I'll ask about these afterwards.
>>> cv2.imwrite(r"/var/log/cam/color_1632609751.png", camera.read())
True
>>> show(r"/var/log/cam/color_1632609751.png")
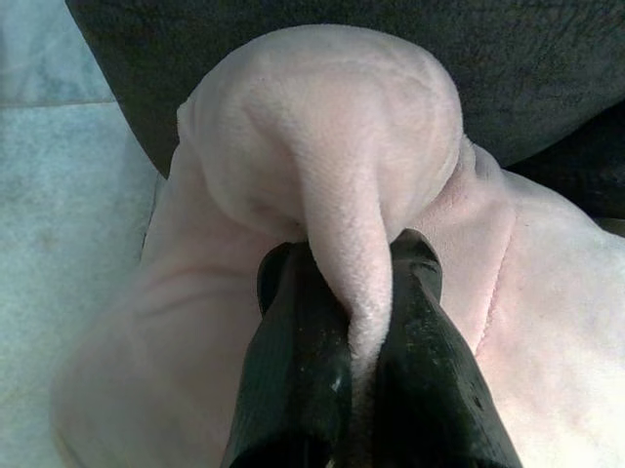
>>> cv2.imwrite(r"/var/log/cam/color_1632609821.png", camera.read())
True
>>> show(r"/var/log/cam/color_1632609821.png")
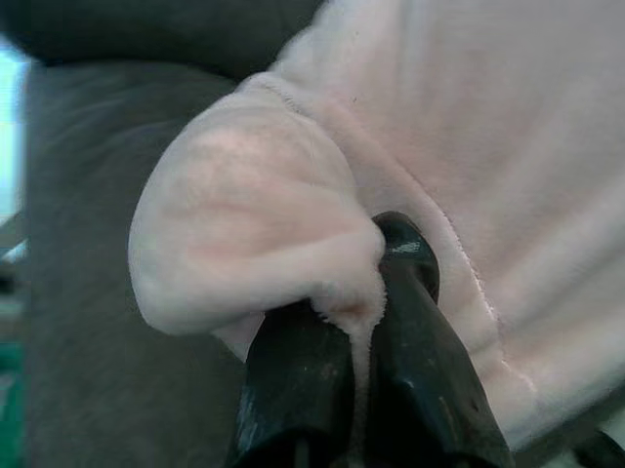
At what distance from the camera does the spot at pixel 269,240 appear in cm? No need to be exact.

roughly 6 cm

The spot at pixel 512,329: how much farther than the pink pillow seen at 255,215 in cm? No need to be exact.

roughly 3 cm

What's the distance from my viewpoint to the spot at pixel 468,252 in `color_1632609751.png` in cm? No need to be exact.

roughly 11 cm

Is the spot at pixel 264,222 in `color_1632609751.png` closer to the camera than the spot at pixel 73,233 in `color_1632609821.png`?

yes

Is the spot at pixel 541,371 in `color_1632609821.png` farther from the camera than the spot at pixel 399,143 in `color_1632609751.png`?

yes

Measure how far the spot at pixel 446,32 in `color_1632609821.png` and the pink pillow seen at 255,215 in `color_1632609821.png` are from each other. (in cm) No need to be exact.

roughly 7 cm

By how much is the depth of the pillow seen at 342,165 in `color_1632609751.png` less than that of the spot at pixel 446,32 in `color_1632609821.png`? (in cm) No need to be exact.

4 cm

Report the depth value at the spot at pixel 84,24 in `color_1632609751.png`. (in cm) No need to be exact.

roughly 13 cm

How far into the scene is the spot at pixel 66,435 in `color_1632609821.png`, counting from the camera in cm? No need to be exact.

roughly 23 cm

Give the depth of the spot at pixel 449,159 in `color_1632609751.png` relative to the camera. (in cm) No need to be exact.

roughly 8 cm

